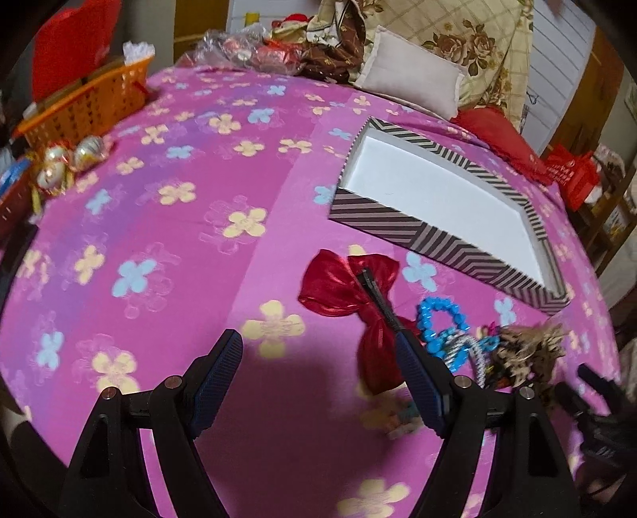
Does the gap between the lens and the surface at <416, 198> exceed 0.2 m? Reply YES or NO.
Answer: YES
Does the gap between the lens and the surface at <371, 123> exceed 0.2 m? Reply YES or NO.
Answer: YES
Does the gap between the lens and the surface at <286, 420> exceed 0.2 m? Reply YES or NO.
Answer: NO
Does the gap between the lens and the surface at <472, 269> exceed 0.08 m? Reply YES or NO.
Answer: YES
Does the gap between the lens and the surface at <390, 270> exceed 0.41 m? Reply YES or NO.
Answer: NO
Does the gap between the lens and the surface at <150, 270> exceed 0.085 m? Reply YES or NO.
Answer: YES
